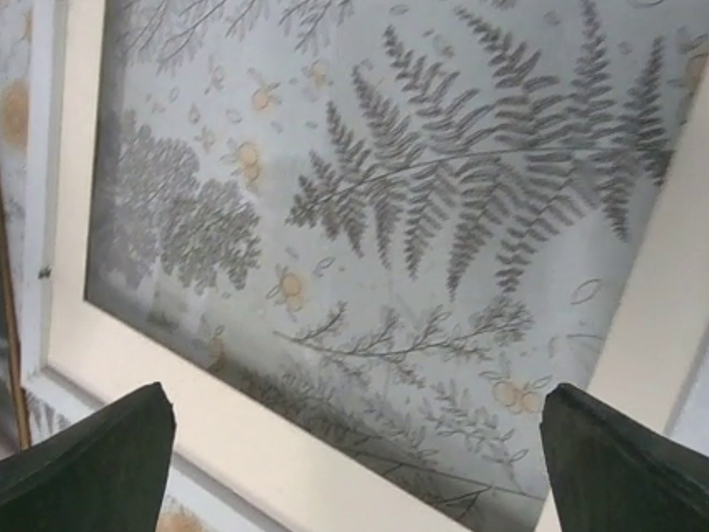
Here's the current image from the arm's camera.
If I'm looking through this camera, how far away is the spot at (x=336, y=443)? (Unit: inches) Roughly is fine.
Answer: 12 inches.
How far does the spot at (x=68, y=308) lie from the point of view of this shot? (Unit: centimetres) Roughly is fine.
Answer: 38 centimetres.
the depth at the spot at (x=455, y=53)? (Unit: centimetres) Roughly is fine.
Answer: 25 centimetres.
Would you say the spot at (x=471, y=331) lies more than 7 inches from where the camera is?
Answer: Yes.
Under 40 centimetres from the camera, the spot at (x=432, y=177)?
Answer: Yes.
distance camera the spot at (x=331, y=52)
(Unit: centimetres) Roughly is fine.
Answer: 28 centimetres.
